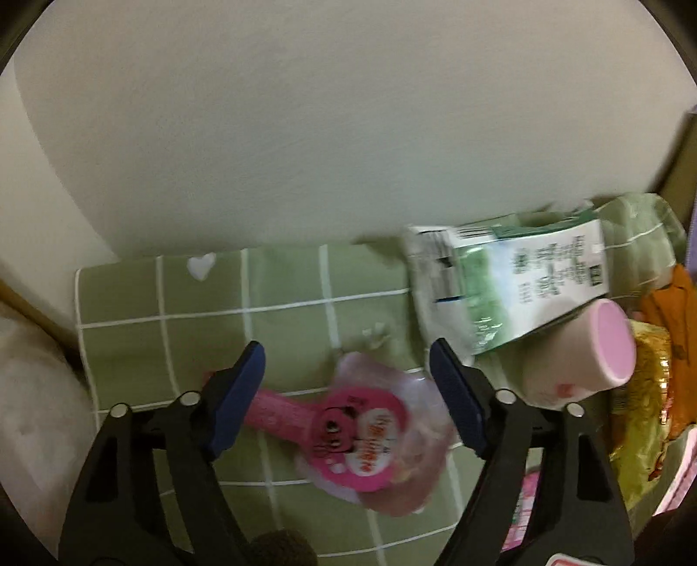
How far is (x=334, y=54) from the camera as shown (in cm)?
8.8

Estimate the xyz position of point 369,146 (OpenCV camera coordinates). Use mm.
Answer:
(13, -77, 135)

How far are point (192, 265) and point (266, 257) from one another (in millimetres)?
49

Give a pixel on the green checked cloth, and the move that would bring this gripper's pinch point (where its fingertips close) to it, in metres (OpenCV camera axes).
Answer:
(183, 304), offset (-0.100, -0.022, 0.012)

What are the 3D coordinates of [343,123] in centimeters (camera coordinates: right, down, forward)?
(-0.2, -8.3, 12.2)

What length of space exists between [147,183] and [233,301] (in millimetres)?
93

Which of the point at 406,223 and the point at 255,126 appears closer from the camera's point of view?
the point at 255,126

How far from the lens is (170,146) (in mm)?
107

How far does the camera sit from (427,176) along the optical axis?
158 millimetres

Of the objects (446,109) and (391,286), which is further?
(391,286)

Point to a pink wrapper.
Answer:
(361, 430)

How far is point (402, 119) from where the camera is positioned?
12.3 centimetres

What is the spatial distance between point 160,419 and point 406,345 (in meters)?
0.126

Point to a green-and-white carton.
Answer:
(522, 283)

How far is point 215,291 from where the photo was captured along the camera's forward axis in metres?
0.153

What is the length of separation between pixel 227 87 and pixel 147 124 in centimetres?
4.7

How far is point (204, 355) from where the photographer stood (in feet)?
0.448

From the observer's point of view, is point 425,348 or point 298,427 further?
point 425,348

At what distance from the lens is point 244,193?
147 millimetres

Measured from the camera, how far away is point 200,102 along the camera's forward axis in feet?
0.304
